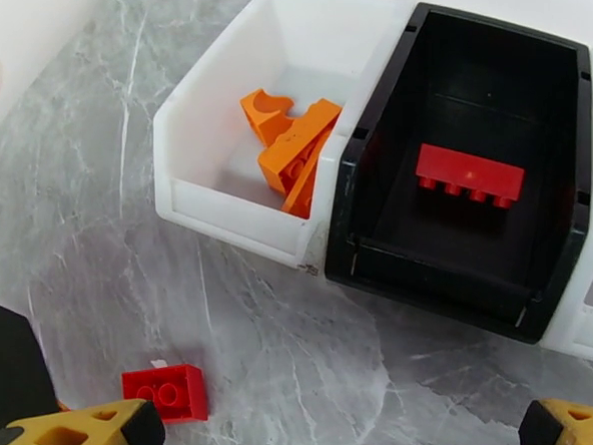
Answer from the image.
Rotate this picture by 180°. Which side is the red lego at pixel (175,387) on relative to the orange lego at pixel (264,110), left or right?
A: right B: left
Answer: A
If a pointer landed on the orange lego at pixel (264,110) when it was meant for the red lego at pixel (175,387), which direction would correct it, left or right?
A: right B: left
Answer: B
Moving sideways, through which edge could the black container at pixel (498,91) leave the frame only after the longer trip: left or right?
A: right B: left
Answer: B
